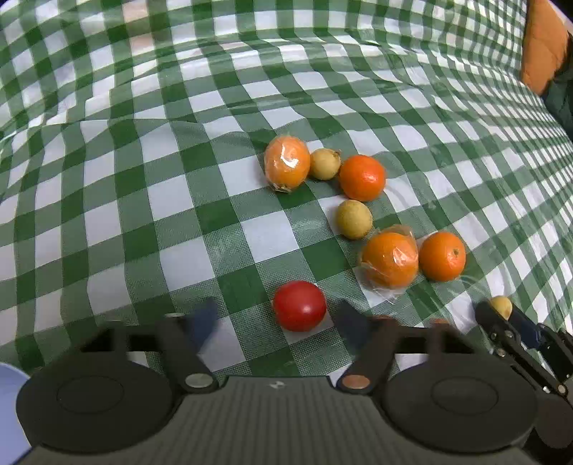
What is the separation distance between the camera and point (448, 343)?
7.7 cm

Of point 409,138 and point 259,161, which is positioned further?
point 409,138

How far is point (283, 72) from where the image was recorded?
273mm

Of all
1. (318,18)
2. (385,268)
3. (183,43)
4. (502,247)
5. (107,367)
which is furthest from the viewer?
(318,18)

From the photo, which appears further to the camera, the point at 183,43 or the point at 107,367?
the point at 183,43

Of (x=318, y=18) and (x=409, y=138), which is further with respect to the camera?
(x=318, y=18)

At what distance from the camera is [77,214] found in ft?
0.578

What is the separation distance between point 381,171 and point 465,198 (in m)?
0.112

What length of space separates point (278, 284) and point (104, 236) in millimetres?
137

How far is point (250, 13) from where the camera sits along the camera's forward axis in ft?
0.928

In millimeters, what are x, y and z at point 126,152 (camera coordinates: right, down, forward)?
(-138, -78, 204)

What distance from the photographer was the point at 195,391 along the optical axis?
0.055m

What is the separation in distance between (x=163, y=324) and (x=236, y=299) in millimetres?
78

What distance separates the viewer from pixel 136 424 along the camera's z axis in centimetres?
3.9

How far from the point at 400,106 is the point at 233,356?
311mm

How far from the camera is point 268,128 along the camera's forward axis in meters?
0.227

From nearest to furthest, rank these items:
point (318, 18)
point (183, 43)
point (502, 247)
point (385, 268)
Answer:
point (385, 268), point (502, 247), point (183, 43), point (318, 18)

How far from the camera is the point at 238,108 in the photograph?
9.38 inches

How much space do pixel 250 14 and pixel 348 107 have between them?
22.2cm

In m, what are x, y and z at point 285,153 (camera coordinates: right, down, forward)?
(0.004, -0.061, 0.186)

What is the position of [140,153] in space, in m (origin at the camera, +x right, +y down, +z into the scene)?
(-0.122, -0.075, 0.204)

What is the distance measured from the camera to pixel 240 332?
15.5 cm

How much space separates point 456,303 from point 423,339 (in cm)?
12.8
